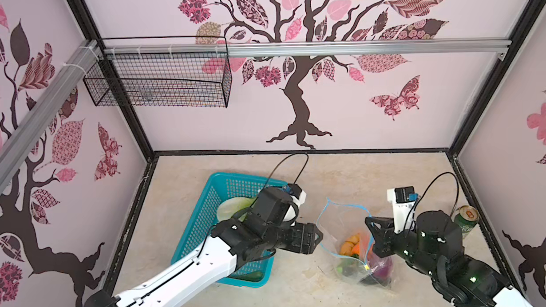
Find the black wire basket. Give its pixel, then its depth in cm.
(130, 71), 96.5 cm
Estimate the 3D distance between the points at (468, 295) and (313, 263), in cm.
48.9
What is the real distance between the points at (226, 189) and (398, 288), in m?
0.602
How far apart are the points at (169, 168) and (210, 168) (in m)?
0.156
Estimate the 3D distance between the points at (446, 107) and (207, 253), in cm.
101.8
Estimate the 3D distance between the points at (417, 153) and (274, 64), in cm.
64.1
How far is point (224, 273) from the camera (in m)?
0.539
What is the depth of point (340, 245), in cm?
94.3
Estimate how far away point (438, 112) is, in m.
1.165
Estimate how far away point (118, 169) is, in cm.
106.5
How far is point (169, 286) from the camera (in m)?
0.468
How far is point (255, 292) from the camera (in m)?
0.902
